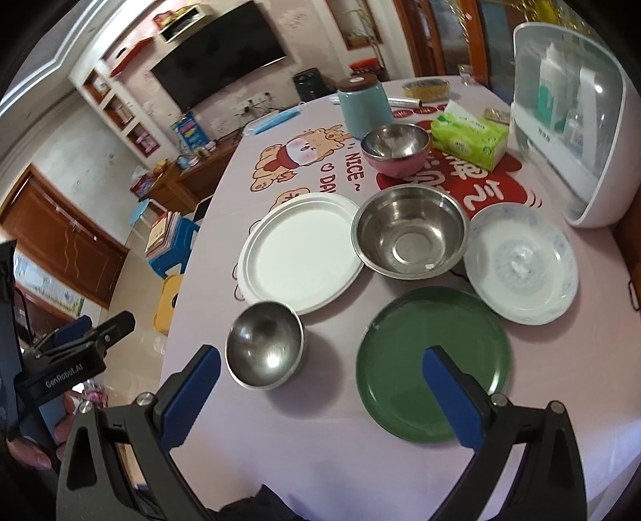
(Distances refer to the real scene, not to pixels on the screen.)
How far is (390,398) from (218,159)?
2183 millimetres

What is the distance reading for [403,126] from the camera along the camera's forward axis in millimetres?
367

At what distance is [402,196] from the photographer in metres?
0.324

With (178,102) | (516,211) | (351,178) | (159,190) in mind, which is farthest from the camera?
(159,190)

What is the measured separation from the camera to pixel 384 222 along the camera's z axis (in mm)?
335

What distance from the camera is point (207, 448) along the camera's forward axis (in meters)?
0.280

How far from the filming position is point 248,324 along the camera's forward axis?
306 mm

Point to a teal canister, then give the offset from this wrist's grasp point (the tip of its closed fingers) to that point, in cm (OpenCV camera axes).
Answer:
[364,106], offset (8.7, -38.4, 28.0)

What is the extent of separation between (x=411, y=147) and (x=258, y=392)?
18.13 inches

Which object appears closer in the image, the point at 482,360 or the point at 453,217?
the point at 482,360

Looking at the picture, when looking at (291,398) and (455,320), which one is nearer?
(455,320)

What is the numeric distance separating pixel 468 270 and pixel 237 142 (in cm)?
204.9

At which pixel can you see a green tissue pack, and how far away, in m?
[469, 138], 0.313 m

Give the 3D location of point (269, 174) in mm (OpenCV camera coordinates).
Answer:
(-128, -248, 551)

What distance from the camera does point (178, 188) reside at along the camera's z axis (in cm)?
197.5

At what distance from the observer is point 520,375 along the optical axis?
19.3 centimetres

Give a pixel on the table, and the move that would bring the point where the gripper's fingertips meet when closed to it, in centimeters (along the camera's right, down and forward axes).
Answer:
(305,461), offset (-2.1, 18.9, 10.7)

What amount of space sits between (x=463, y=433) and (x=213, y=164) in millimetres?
2321

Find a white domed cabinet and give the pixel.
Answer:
(577,120)

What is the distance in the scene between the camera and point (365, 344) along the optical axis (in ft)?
0.895

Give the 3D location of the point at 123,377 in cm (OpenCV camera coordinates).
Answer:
(-181.6, 92.8, 155.0)
